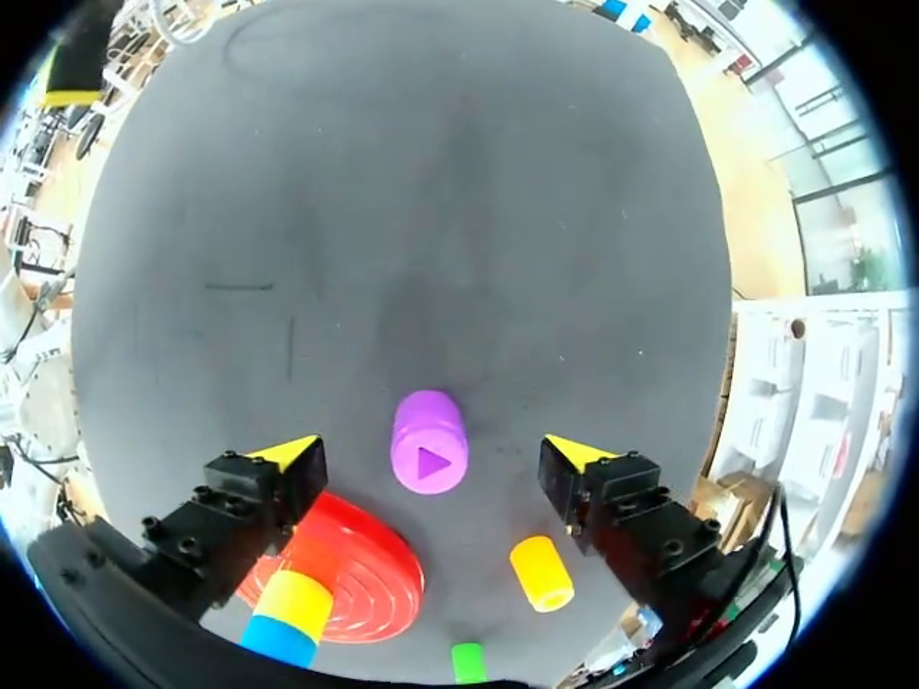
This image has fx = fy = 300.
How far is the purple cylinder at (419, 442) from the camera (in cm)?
11.8
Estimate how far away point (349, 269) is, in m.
0.155
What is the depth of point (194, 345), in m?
0.152
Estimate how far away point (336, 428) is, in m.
0.159
